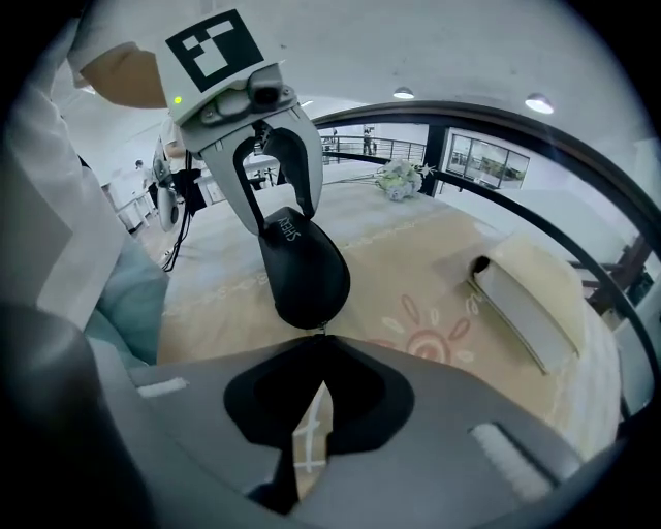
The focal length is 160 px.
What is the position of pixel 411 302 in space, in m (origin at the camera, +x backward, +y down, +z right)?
(-0.138, 0.041, 0.081)

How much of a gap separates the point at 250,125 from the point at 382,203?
11.76 inches

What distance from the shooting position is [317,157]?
133 mm

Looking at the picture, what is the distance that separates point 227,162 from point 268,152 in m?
0.071

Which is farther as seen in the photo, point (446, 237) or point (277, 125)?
point (446, 237)

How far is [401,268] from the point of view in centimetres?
17.4

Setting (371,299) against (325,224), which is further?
(325,224)

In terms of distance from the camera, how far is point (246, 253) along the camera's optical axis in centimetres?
20.7

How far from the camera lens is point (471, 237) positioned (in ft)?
0.720

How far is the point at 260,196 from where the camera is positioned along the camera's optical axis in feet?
1.353

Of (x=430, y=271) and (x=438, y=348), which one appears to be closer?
(x=438, y=348)

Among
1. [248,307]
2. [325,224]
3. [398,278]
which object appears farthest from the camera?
[325,224]

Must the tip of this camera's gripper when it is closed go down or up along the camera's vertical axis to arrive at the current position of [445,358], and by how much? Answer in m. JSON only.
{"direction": "down", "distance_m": 0.025}

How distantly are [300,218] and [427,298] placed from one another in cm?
15.1

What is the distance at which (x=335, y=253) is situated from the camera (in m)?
0.124

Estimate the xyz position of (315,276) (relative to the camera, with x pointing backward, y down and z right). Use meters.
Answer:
(-0.106, 0.011, -0.009)

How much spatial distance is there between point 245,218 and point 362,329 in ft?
0.455

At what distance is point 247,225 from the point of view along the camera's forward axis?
12.9 centimetres

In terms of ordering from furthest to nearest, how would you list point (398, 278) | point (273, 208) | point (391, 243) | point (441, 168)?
1. point (441, 168)
2. point (273, 208)
3. point (391, 243)
4. point (398, 278)

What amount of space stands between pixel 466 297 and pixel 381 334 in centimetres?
11.0

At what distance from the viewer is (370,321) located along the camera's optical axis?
127mm

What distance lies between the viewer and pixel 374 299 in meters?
0.144

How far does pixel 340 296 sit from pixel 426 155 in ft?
1.874

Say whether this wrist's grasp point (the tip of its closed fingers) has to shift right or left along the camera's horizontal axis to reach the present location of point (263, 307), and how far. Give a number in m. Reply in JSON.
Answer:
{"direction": "left", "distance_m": 0.056}

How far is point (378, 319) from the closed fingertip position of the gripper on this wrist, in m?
0.055

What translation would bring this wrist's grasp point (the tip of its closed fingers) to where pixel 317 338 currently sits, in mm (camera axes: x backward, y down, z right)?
(-2, 6, -1)

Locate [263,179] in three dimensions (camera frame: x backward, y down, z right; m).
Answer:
(-1.127, -0.656, -0.524)
